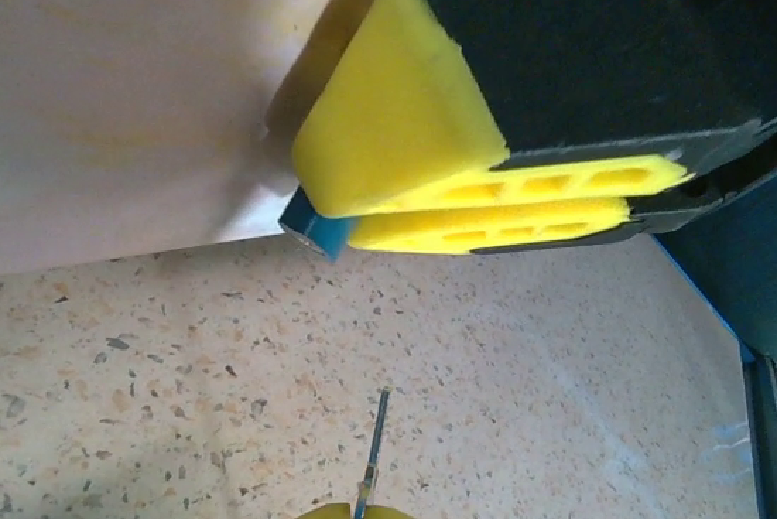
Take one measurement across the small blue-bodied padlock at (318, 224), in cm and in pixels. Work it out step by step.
True span ≈ 1.4 cm
Opposite edges: (288, 206), (346, 242)
Span in pixels = √((346 - 288)² + (242 - 206)²) = 68 px
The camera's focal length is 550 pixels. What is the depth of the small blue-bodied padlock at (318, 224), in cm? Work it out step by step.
Distance = focal length · true span / span in pixels = 550 · 1.4 / 68 = 11.3 cm
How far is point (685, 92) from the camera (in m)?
0.076
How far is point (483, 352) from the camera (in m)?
0.232
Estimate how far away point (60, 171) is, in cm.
9.2
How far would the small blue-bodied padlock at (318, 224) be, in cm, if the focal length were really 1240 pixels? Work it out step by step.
Distance = focal length · true span / span in pixels = 1240 · 1.4 / 68 = 25.5 cm
